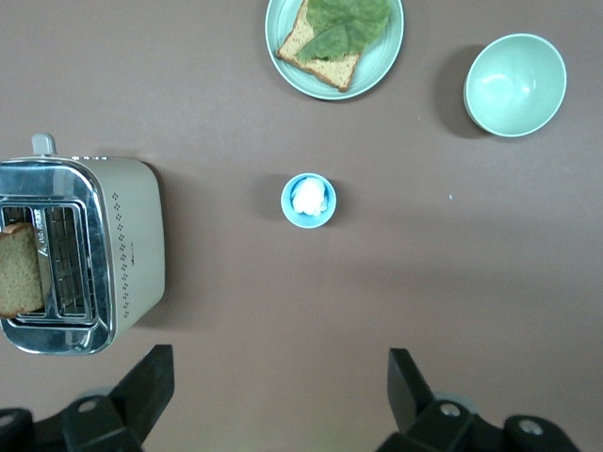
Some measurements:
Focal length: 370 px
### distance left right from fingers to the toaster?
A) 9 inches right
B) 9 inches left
B)

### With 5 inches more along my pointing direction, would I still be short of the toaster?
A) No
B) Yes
B)

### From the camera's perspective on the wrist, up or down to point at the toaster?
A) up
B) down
A)

